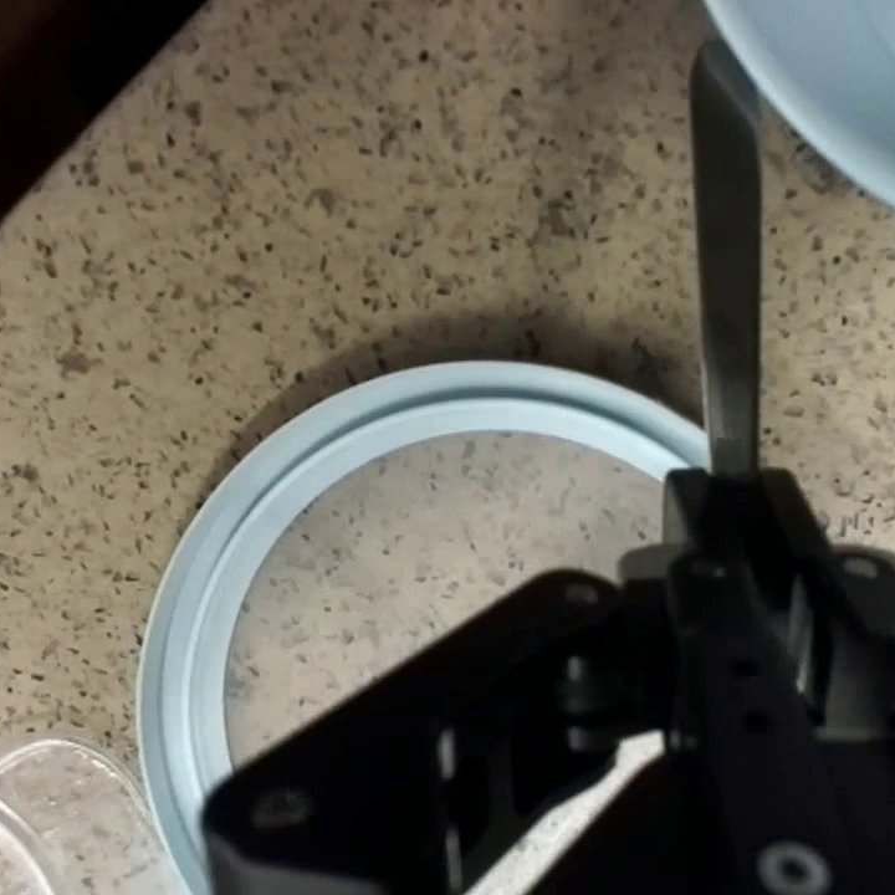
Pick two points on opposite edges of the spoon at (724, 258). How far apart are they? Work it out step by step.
Physical span ≈ 1.2 cm
Opposite edges: (696, 259), (760, 258)
Span in the image = sqrt((760 - 696)^2 + (259 - 258)^2) = 64 px
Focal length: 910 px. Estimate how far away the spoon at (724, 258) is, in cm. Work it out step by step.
Depth = focal length * physical span / span in the image = 910 * 1.2 / 64 = 17.1 cm
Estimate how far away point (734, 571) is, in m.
0.130
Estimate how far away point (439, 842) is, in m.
0.087
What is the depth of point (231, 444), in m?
0.253
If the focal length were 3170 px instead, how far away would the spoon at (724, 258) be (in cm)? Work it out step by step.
Depth = focal length * physical span / span in the image = 3170 * 1.2 / 64 = 59.4 cm
